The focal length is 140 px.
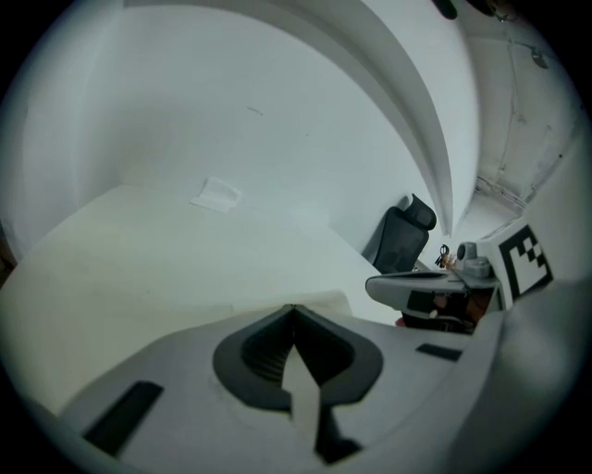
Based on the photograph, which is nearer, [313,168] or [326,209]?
[313,168]

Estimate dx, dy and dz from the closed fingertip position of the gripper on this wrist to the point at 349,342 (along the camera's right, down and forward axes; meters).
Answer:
(0.016, -0.006, -0.058)

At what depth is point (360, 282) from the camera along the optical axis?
1.045ft

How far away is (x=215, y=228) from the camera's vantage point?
0.28 m

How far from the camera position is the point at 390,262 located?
2.868ft

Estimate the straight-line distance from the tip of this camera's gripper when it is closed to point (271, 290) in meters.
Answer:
0.11

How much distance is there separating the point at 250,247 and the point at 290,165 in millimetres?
306

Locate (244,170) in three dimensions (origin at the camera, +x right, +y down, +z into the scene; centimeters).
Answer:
(-15.2, -19.8, 37.9)

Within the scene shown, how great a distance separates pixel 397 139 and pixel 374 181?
263 mm

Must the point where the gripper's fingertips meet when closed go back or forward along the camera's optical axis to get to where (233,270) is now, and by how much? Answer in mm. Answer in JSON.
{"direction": "forward", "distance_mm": 96}

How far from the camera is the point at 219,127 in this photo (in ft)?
0.94

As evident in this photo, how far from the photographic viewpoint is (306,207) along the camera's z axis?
537mm

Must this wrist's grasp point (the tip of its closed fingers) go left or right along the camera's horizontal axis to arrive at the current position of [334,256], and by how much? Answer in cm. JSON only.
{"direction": "right", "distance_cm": 10.2}

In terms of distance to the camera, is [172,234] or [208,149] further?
[208,149]

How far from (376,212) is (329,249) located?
0.52m

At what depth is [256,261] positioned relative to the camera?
0.25 meters

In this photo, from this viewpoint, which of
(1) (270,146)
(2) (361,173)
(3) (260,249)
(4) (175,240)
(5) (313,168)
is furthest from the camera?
(2) (361,173)

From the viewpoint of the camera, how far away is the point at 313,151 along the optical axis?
42.3cm

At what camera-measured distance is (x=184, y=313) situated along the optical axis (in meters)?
0.12

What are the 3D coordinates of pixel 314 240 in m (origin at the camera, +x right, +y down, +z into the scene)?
(0.056, 0.009, 0.427)

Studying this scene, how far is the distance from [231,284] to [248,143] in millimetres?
372

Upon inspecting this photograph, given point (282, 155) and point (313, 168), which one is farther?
point (313, 168)

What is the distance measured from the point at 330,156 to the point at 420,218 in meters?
0.86

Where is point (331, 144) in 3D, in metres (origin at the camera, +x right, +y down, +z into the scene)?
(0.126, -0.326, 0.432)

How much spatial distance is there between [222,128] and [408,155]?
915 millimetres

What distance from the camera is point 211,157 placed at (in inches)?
12.69

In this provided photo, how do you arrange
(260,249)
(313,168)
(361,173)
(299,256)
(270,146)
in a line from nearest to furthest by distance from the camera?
(260,249)
(299,256)
(270,146)
(313,168)
(361,173)
